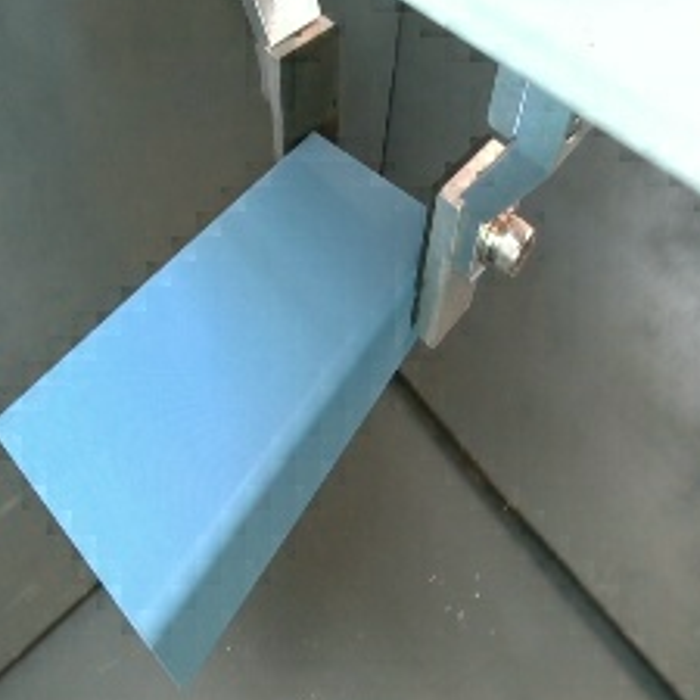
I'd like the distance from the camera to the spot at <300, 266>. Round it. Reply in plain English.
In this image, the depth of the spot at <300, 266> is roughly 13 cm.
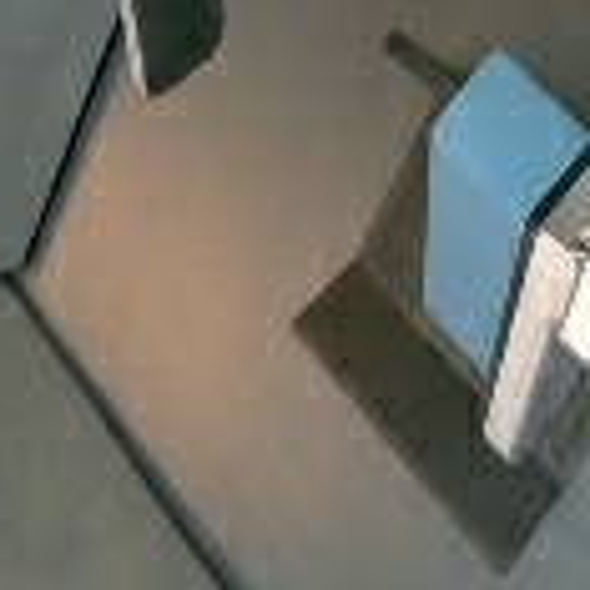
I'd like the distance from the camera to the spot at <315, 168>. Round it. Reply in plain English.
In this image, the depth of the spot at <315, 168> is roughly 38 cm.
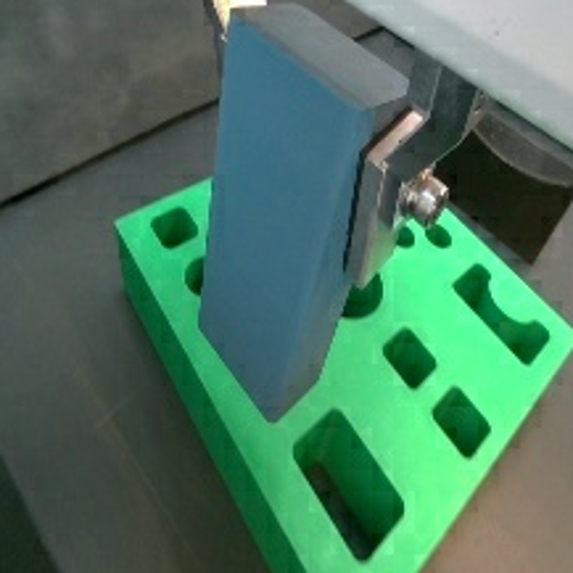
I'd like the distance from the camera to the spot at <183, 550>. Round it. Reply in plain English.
In this image, the depth of the spot at <183, 550> is roughly 22 cm.
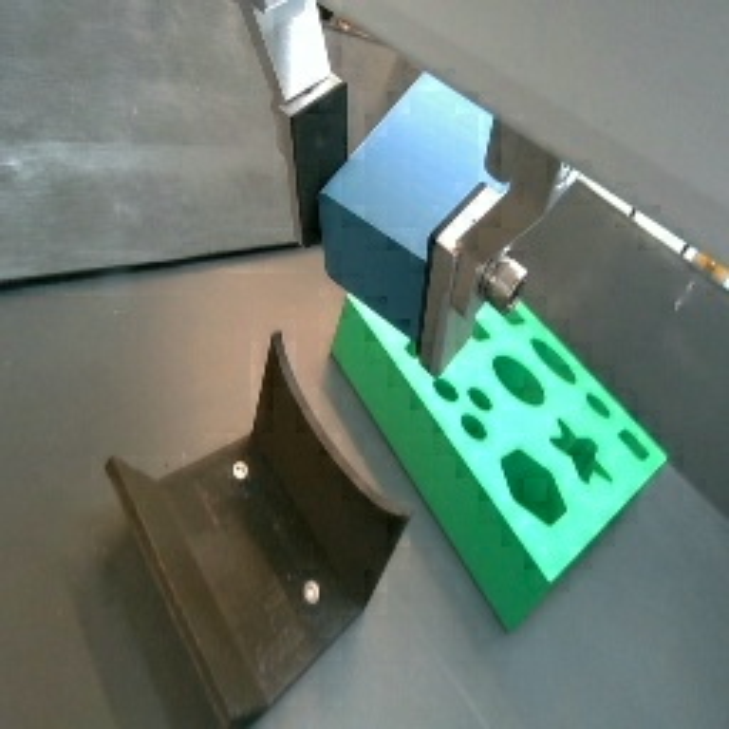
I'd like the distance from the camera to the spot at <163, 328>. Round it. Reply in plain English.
In this image, the depth of the spot at <163, 328> is roughly 36 cm.
